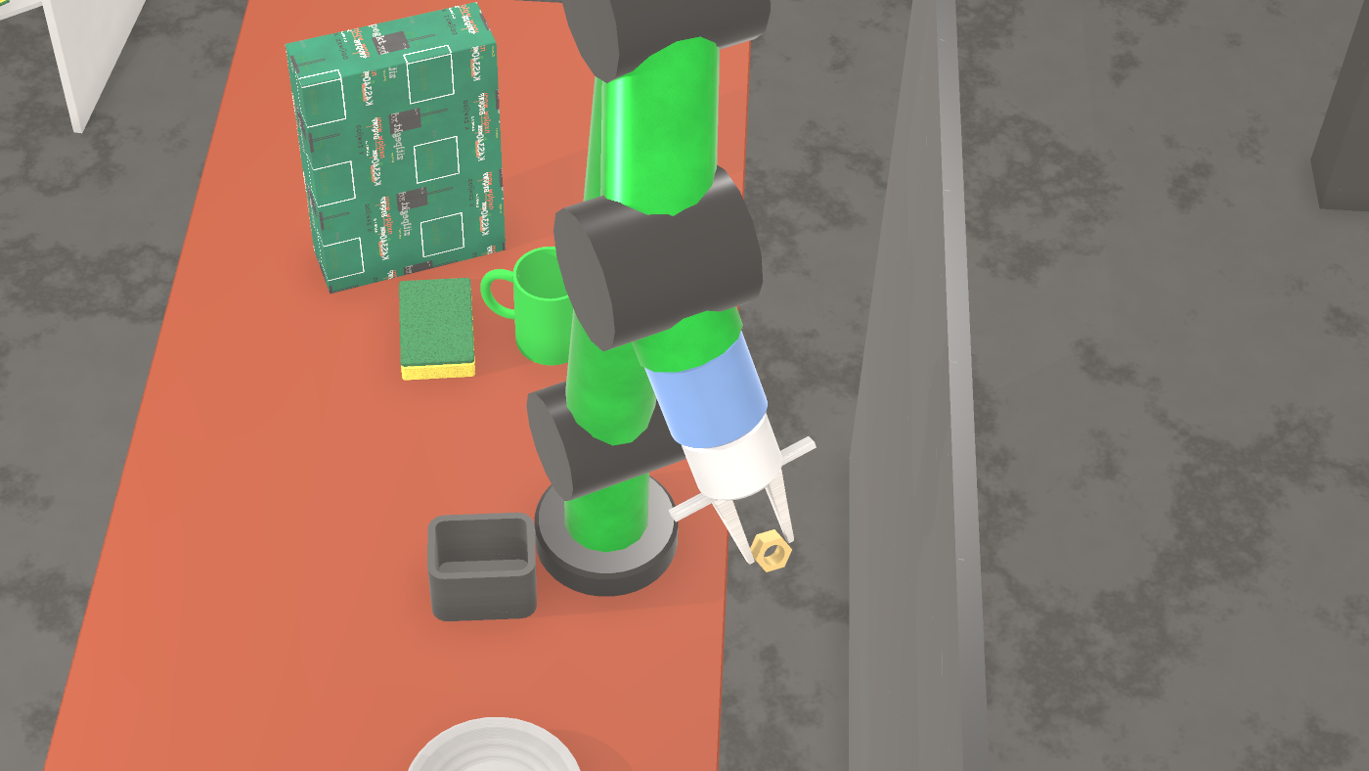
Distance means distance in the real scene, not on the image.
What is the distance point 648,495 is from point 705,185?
639 mm

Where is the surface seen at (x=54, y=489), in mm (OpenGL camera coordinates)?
(-881, -146, -3138)

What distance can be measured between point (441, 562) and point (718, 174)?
2.234 ft

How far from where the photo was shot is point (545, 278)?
2232 mm

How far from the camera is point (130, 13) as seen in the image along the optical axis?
3.739 meters

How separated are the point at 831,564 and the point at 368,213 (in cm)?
110.1

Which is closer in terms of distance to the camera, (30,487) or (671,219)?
(671,219)

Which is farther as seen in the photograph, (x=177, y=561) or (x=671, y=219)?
(x=177, y=561)

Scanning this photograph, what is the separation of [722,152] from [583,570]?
597 mm

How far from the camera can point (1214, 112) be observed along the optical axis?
3.709 meters

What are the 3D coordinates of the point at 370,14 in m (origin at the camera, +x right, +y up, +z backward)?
(-0.359, 0.423, -2.559)

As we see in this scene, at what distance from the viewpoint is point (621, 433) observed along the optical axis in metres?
1.903

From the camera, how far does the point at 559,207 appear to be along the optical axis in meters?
2.369

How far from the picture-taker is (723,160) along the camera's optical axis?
2.422 m

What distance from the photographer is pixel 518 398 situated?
7.216ft

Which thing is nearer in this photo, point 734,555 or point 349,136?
point 349,136

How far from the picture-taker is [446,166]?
2207mm
